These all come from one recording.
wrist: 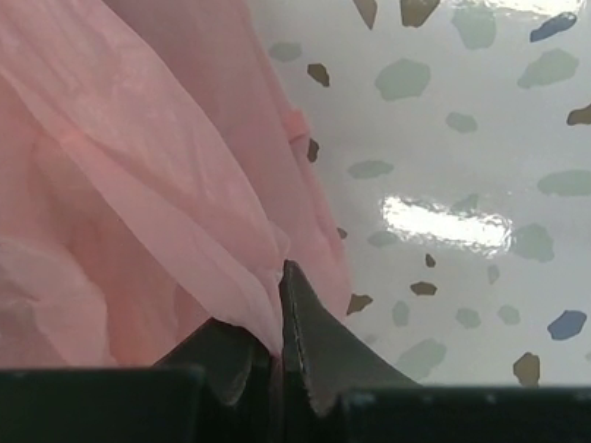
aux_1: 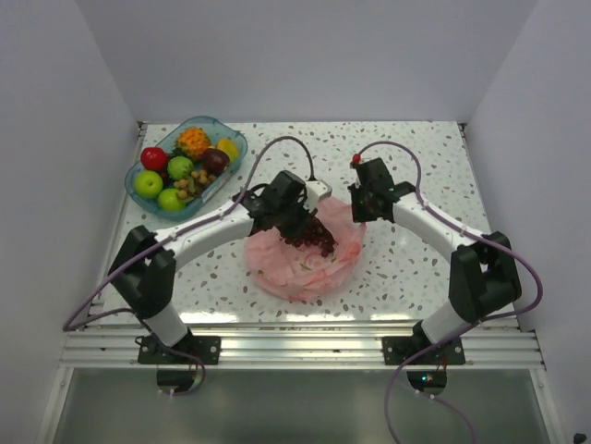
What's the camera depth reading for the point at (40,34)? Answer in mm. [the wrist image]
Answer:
120 mm
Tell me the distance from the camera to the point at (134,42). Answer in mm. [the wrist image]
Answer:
126 mm
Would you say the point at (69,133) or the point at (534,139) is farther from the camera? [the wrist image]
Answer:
The point at (534,139)
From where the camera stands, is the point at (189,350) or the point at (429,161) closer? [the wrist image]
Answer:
The point at (189,350)
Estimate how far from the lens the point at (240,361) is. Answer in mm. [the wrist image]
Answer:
83 mm
